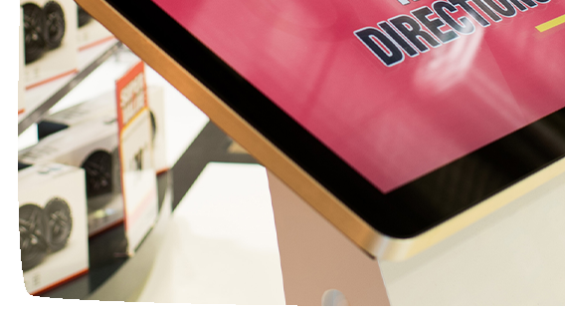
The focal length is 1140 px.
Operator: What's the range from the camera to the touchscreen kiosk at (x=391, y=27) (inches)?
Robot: 46.0 in
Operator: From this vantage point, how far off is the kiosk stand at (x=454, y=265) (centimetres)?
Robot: 120.4 cm
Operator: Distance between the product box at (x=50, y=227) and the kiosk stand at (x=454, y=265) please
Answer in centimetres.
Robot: 98.3 cm
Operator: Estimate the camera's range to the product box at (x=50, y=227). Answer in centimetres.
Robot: 193.5 cm
